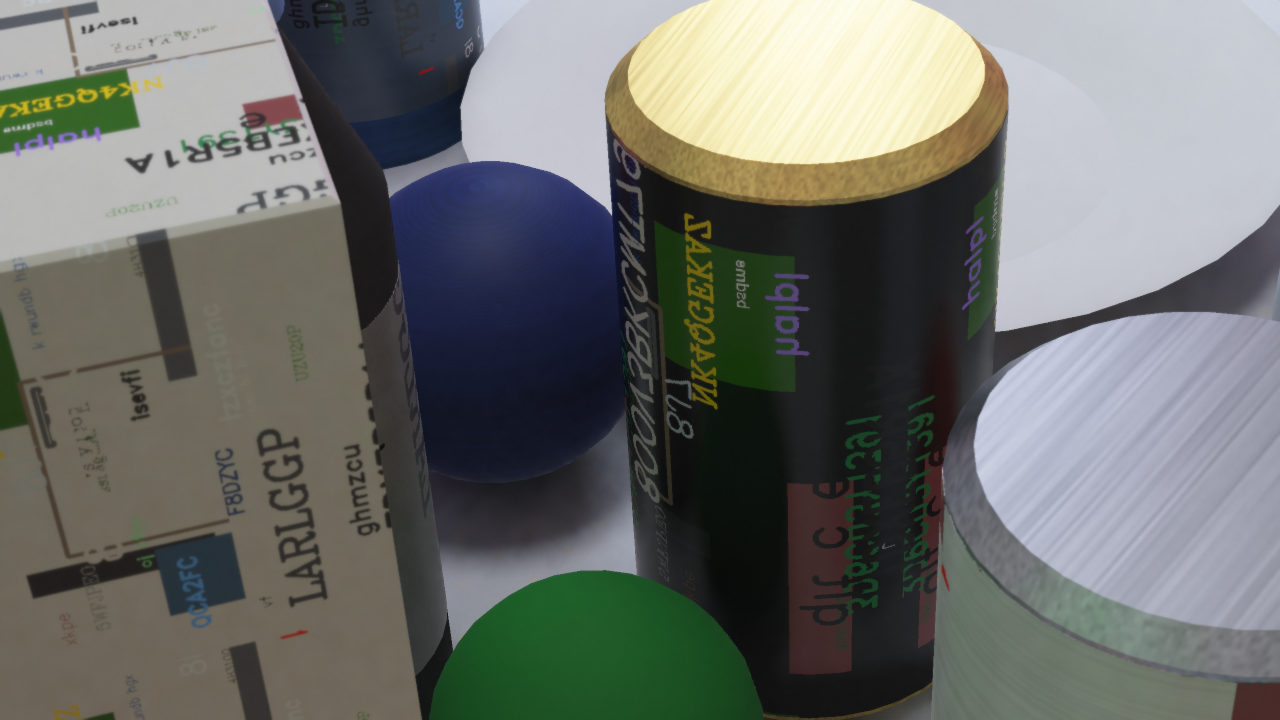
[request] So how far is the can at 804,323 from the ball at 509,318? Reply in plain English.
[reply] I'd say 9.2cm.
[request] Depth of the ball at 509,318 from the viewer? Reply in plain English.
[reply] It's 42.3cm away.
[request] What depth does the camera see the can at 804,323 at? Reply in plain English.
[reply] I'd say 34.7cm.
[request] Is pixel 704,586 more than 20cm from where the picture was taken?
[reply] yep
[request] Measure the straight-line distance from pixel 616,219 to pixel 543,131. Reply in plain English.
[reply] roughly 19.3cm
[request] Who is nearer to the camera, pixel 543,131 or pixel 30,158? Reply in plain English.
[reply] That would be pixel 30,158.
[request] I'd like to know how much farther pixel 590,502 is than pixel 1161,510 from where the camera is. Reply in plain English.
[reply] 17.5cm.
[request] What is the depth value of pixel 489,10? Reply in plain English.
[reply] That's 63.5cm.
